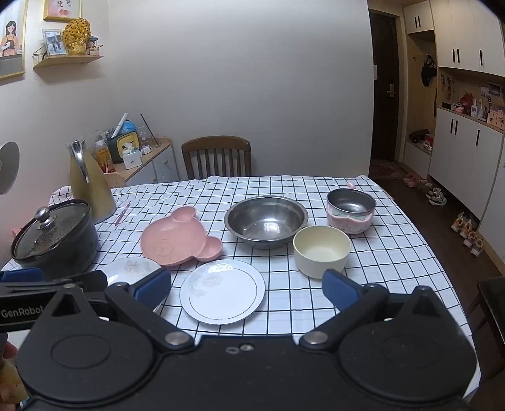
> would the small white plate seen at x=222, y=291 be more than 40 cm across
no
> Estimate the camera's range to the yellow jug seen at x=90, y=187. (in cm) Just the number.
61.4
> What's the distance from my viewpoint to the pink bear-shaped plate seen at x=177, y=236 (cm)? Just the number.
57.5
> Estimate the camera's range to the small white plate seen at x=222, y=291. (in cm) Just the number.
41.6
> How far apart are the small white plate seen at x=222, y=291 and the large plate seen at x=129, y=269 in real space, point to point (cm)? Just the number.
21.8
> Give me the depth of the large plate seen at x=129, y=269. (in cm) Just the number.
45.8
